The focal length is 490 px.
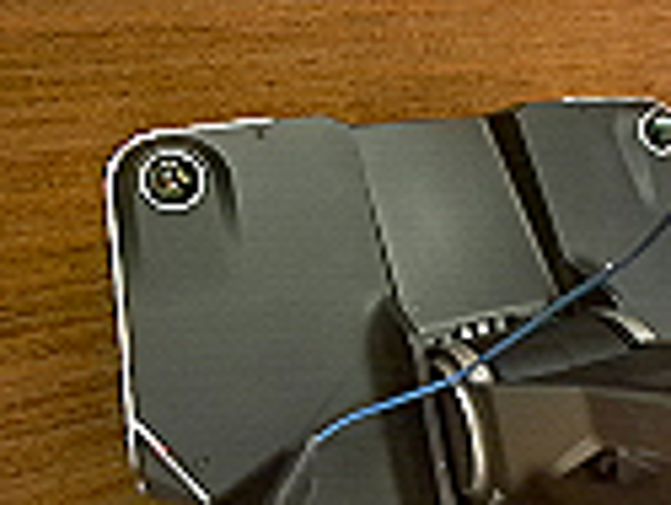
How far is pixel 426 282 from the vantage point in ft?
1.577

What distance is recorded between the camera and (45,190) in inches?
27.57

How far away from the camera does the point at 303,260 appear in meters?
0.443

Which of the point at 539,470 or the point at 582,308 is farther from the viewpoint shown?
the point at 582,308

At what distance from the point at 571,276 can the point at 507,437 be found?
0.775 ft

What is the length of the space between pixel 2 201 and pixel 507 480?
2.263 feet

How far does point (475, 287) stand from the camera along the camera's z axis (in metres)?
0.490

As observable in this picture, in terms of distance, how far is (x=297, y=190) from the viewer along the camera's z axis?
0.461 meters

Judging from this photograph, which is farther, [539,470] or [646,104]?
[646,104]

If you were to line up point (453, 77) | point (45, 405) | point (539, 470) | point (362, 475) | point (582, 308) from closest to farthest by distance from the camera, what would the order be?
point (539, 470) → point (362, 475) → point (582, 308) → point (45, 405) → point (453, 77)

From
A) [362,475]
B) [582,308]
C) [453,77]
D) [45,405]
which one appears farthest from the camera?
[453,77]

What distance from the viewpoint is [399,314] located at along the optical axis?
0.435 m

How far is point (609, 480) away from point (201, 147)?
1.324ft

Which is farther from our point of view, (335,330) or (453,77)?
(453,77)

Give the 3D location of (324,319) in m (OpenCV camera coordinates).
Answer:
(-0.009, 0.059, 0.429)

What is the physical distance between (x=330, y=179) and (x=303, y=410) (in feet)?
0.693

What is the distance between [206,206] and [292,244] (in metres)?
0.081

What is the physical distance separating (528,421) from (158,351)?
28.7 cm

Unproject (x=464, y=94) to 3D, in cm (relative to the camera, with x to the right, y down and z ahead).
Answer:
(22.7, -27.9, 83.9)

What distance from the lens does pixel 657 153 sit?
54.9cm

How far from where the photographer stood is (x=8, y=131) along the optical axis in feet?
2.263

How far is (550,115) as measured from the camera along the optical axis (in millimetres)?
543

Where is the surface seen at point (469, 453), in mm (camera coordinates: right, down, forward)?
(96, 144, 340)
